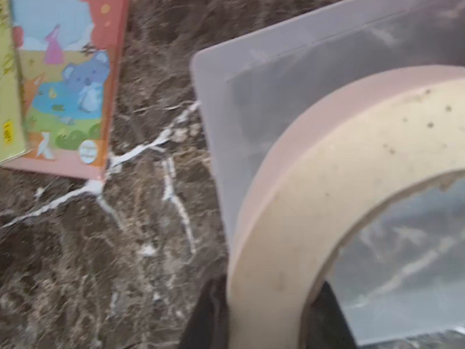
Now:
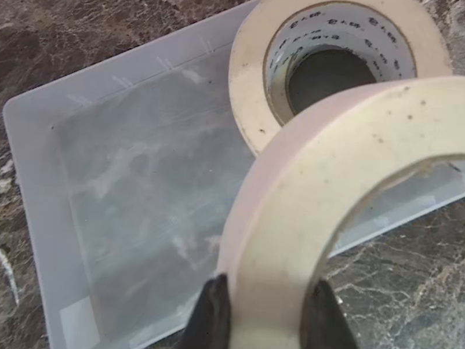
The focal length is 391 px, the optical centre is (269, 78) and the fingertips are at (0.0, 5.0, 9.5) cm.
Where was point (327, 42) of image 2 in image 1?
out of view
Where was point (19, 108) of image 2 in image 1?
[208, 61]
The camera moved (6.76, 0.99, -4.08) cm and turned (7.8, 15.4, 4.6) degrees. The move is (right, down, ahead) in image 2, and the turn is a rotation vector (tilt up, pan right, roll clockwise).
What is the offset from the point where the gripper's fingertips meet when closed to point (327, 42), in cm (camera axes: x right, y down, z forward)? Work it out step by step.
In image 1: out of view, so can't triangulate
Depth ≈ 25.7 cm
Right of the camera = (x - centre x) · depth / focal length = (327 - 269) · 25.7 / 391 = 3.8 cm
Down from the camera = (y - centre y) · depth / focal length = (42 - 78) · 25.7 / 391 = -2.4 cm
Offset = (right, down, depth) - fingertips = (3.8, -2.4, 25.7) - (0.0, 5.0, 9.5) = (3.8, -7.4, 16.2) cm
Is that point where the fingertips would close? no
